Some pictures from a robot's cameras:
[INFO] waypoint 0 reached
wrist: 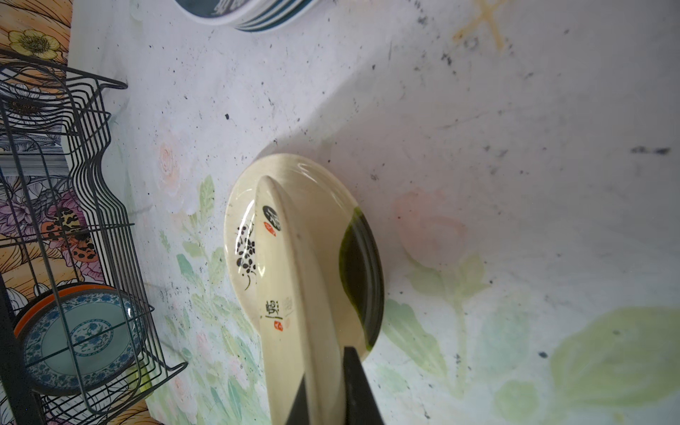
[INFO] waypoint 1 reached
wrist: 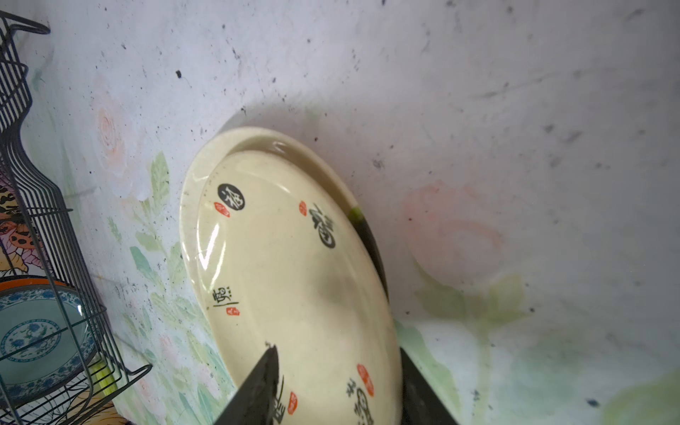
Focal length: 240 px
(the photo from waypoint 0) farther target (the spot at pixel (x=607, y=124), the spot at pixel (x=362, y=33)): The spot at pixel (x=362, y=33).
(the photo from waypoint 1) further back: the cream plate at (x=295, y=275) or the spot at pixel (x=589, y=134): The cream plate at (x=295, y=275).
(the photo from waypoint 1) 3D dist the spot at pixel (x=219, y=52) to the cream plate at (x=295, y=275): 5 inches.
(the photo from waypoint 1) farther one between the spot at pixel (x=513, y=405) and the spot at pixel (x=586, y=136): The spot at pixel (x=513, y=405).
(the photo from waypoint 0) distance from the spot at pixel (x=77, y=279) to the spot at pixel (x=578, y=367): 37 inches.
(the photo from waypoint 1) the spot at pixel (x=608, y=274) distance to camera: 3 inches.
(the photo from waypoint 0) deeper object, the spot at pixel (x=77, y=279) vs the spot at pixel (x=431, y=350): The spot at pixel (x=77, y=279).
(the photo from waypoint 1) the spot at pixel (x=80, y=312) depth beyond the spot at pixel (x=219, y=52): 9 inches.
